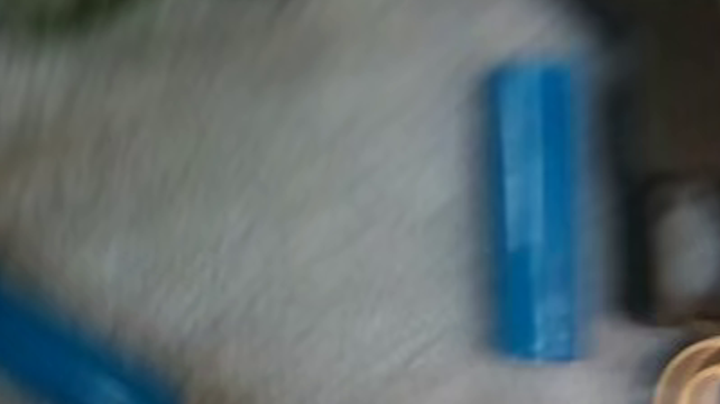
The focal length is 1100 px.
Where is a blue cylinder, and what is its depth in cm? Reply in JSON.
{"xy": [535, 116], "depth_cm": 22.4}
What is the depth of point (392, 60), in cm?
23.1
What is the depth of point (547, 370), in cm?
23.4
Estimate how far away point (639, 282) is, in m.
0.23
